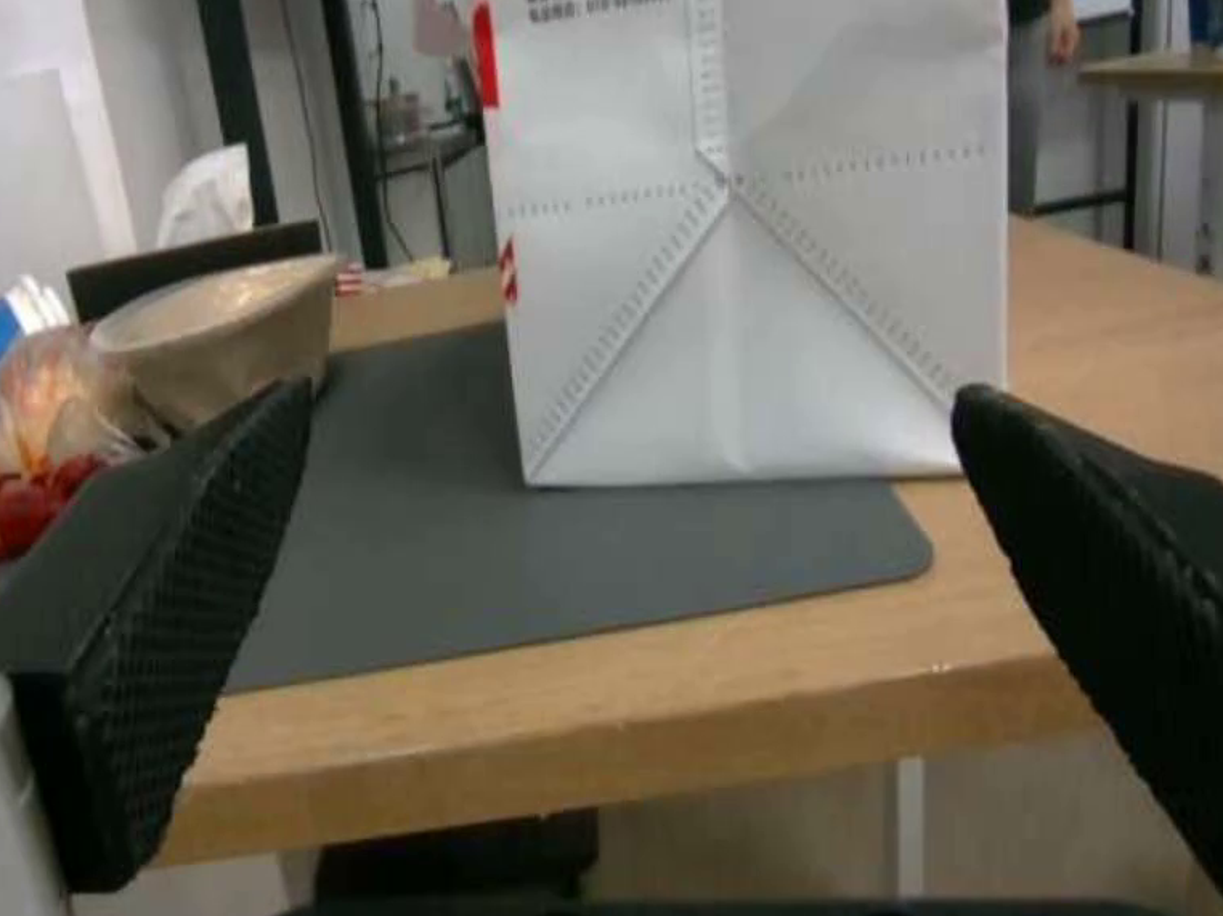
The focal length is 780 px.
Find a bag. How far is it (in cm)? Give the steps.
Location: (753, 138)
Edges: (487, 138), (1006, 118)
Apparent span = √((1006 - 487)² + (138 - 118)²) = 519 px
Real span ≈ 18.9 cm
Depth = focal length × real span / apparent span = 780 × 18.9 / 519 = 28.4 cm
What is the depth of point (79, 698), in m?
0.07
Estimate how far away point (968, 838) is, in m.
1.09
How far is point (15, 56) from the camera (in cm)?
80.7
